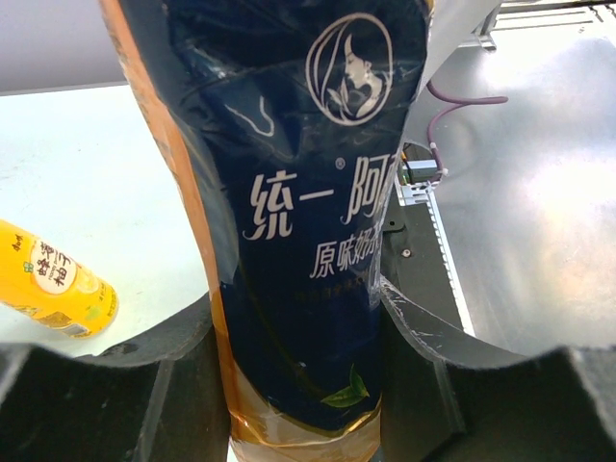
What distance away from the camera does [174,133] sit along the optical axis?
64 mm

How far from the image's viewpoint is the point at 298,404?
98 millimetres

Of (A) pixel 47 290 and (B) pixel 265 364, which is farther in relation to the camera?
(A) pixel 47 290

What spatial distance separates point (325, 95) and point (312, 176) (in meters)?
0.014

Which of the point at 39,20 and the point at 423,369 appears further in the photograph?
the point at 39,20

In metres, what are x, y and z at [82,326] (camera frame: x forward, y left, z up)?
(0.391, 0.240, -0.097)

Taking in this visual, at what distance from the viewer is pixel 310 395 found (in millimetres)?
96

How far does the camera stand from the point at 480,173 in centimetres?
50.2

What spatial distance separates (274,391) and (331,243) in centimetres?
4.5

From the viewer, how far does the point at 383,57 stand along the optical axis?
0.202ft

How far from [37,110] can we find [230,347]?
70.6 centimetres

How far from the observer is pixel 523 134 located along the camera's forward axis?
1.755ft

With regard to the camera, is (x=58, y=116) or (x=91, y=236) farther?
(x=58, y=116)

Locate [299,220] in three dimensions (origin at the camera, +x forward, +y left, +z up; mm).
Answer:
(71, 2, 2)

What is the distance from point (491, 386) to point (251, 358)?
58mm

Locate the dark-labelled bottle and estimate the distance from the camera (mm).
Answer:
(308, 221), 72 mm

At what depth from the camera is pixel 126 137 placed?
1.858 feet

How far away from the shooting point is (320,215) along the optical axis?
0.235 ft
